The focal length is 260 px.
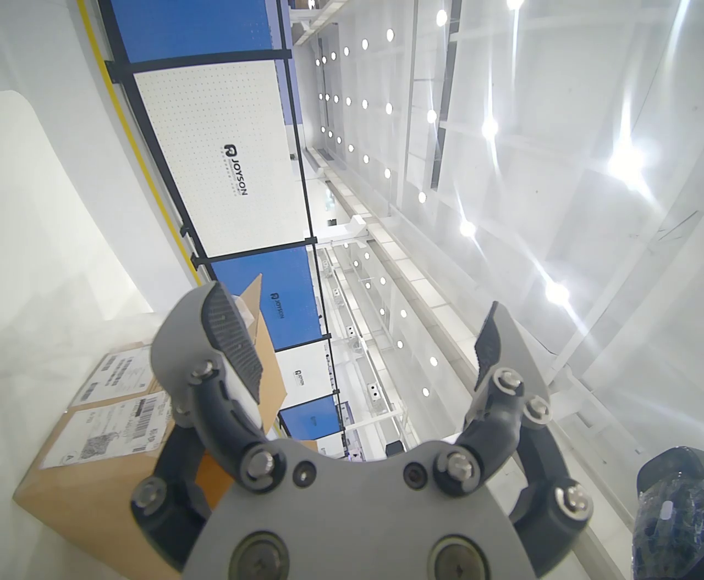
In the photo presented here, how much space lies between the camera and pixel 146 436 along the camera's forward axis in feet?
0.820

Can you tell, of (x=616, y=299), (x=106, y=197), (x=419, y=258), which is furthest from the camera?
(x=419, y=258)

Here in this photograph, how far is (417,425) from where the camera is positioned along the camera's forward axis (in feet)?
21.237

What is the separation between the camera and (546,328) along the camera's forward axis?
468.1cm

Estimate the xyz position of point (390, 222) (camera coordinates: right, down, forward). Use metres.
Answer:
(1.068, -2.312, 8.900)

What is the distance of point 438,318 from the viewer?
21.448ft

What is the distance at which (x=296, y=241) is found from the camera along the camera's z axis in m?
2.674

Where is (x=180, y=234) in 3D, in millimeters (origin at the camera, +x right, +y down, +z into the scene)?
(-1563, -489, 2246)

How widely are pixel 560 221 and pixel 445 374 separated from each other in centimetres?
408.2

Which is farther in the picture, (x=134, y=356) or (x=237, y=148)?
(x=237, y=148)

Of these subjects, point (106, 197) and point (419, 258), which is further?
point (419, 258)

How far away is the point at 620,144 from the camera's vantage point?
3.000 meters

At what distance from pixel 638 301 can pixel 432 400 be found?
4852 millimetres

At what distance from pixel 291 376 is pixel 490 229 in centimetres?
464.6

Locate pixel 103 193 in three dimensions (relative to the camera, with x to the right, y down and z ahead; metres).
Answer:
(-1.417, -0.539, 1.364)

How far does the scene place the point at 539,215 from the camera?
14.127ft

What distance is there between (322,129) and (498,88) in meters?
7.453

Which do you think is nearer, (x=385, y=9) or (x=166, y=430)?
(x=166, y=430)

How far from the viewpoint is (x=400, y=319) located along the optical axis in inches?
320.90

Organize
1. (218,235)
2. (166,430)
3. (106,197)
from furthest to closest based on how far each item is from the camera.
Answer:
(218,235), (106,197), (166,430)

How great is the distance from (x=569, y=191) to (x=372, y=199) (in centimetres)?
657.4

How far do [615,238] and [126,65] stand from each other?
5.363 meters

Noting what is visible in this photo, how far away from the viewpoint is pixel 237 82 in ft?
5.827
